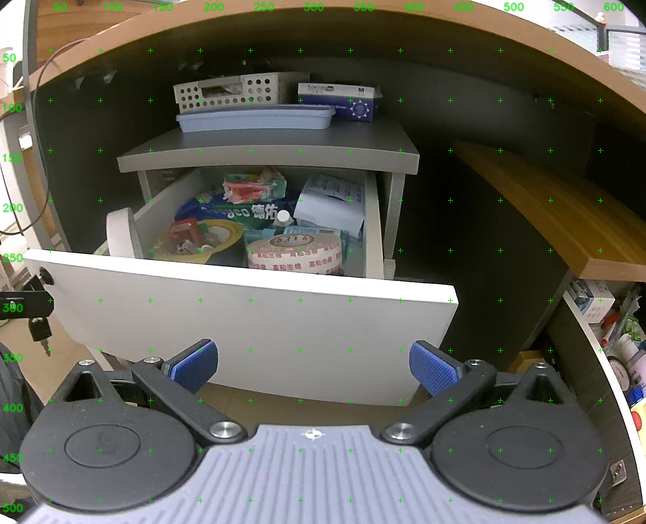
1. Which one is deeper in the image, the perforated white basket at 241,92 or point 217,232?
perforated white basket at 241,92
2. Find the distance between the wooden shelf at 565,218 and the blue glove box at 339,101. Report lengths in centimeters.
35.6
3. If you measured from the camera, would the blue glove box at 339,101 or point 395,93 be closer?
blue glove box at 339,101
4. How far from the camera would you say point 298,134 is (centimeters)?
34.3
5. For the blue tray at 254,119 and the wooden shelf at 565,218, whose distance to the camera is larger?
blue tray
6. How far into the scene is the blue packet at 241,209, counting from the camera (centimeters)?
41.1
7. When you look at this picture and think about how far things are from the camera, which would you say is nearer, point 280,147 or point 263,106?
point 280,147
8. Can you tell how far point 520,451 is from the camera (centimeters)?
3.9
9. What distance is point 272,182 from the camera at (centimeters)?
41.5
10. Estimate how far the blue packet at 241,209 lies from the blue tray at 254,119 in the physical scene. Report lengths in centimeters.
12.9
